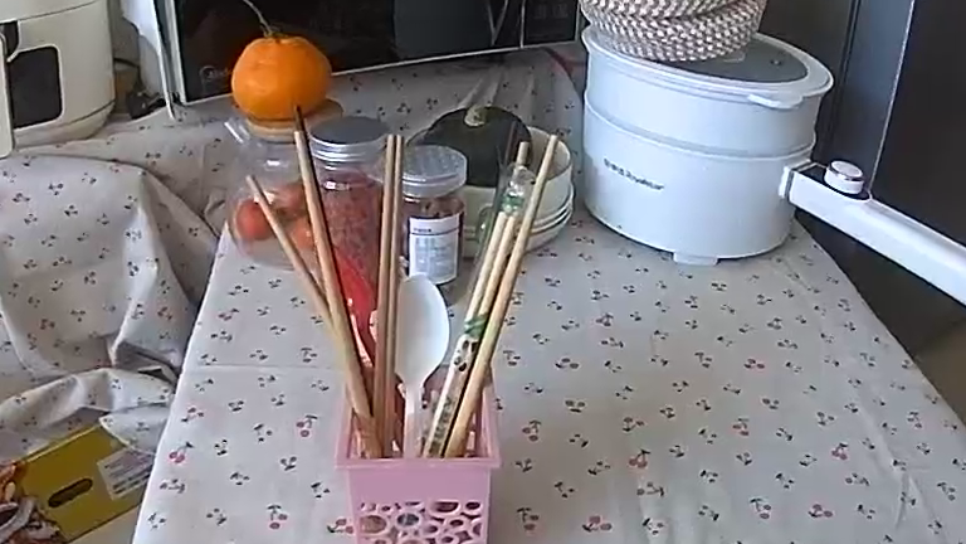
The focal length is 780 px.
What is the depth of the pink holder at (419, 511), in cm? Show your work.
True size ≈ 7.1 cm
Edges: (350, 515), (490, 485)
Apparent size = sqrt((490 - 350)^2 + (515 - 485)^2) = 143 px
Distance from the camera = focal length * true size / apparent size = 780 * 7.1 / 143 = 38.7 cm
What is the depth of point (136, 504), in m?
0.84
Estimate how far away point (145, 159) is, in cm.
68.5
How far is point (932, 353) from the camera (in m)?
1.09
